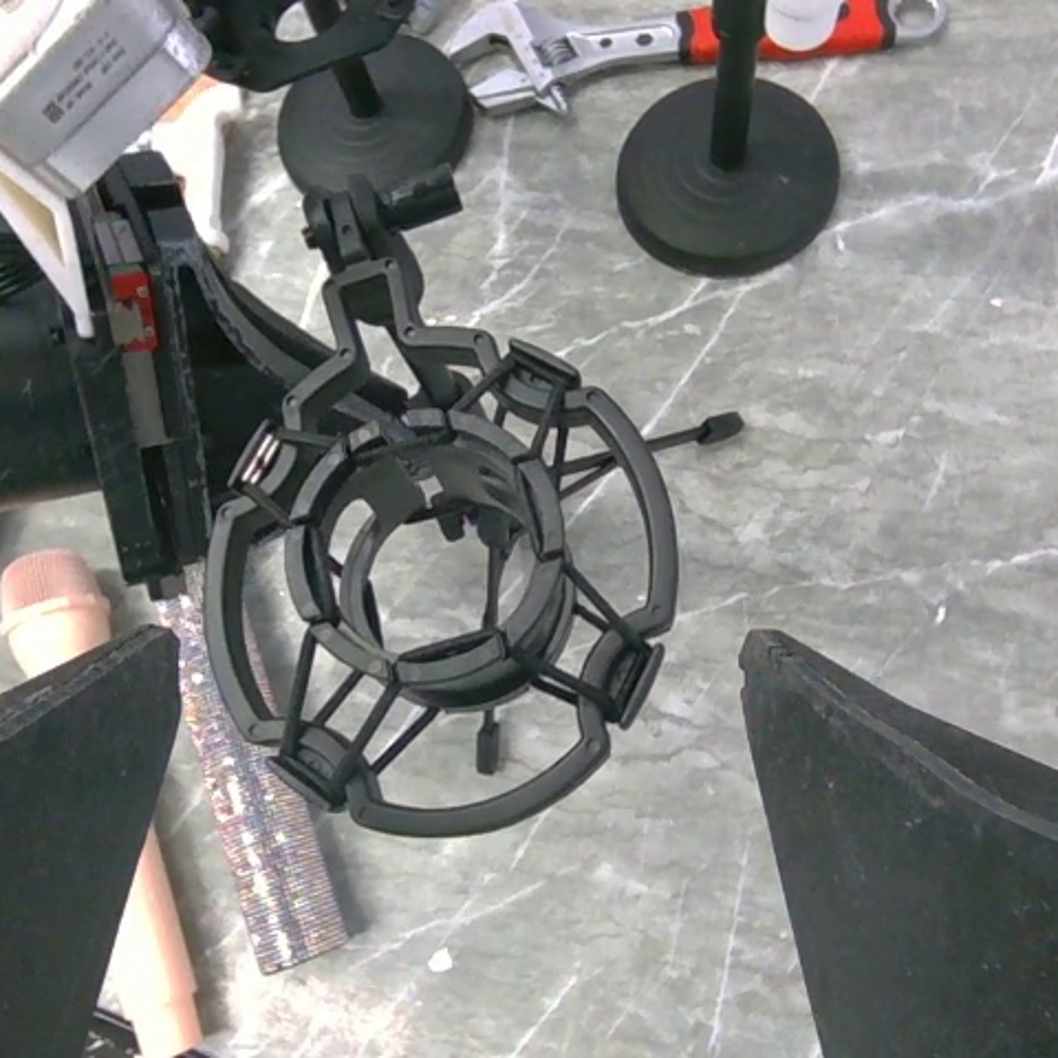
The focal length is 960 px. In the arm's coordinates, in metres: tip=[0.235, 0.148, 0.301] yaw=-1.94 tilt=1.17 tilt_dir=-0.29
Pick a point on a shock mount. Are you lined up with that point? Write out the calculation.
Shock mount: at (373, 287)
Where the gripper would land, going straight down: (498, 676)
Gap right in the image ≈ -0.027 m
Gap up in the image ≈ 0.085 m
Image right, in the arm's axes = (cos(yaw), sin(yaw)) = (cos(-1.94), sin(-1.94)) = (-0.361, -0.933)
Image up, in the arm's axes = (-sin(yaw), cos(yaw)) = (0.933, -0.361)
Move = gap right × image right + gap up × image up = -0.027 × (-0.361, -0.933) + 0.085 × (0.933, -0.361) = (0.089, -0.005) m
New position = tip + move = (0.235, 0.148) + (0.089, -0.005) = (0.324, 0.143) m
Distance to move = √(0.089² + (-0.005)²) = 0.089 m
Lined up (within 0.02 m)? 0.089 ≥ 0.02, so no
